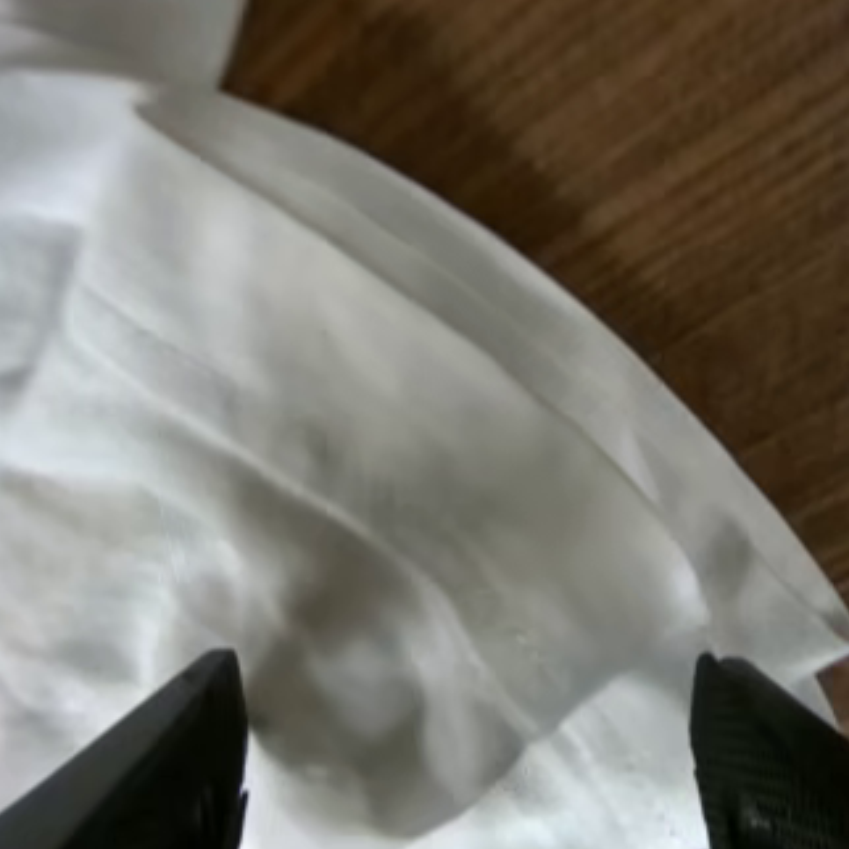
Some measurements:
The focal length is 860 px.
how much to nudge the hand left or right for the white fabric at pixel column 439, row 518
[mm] left: 6 mm
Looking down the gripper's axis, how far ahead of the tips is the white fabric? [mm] about 18 mm
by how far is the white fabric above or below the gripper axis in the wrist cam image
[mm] up: 11 mm
